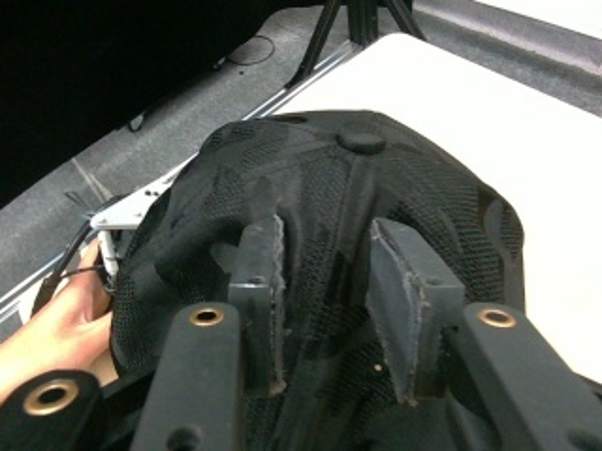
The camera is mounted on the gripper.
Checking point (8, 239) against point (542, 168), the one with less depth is point (542, 168).
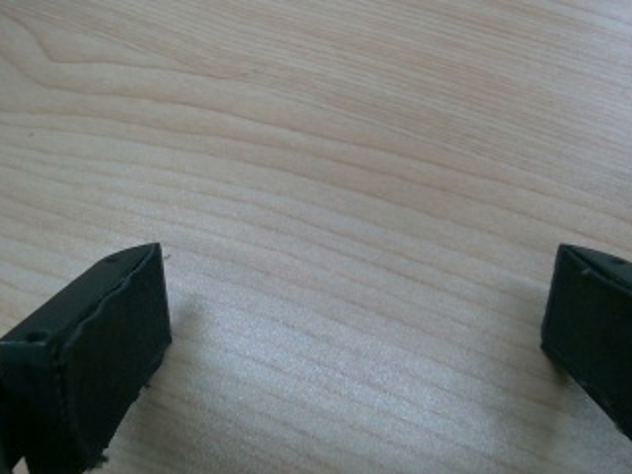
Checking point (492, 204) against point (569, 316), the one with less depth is point (569, 316).
